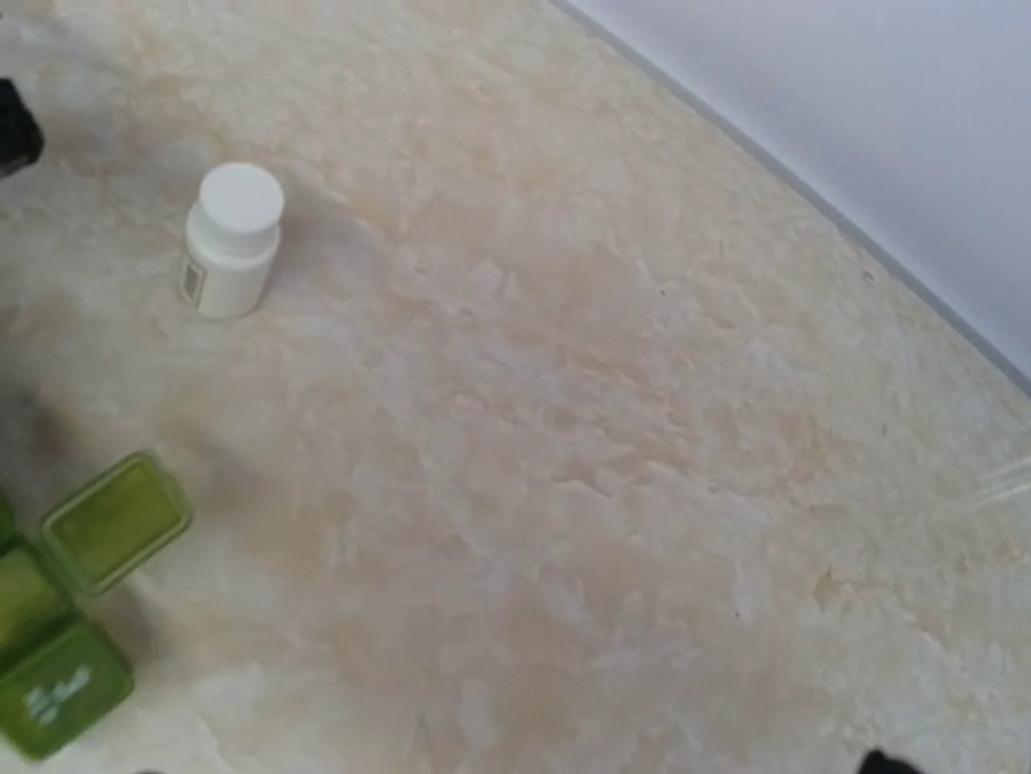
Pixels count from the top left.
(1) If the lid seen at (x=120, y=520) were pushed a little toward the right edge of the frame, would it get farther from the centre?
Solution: no
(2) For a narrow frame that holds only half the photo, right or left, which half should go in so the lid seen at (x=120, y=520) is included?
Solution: left
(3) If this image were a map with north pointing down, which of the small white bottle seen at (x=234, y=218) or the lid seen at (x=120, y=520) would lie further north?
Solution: the lid
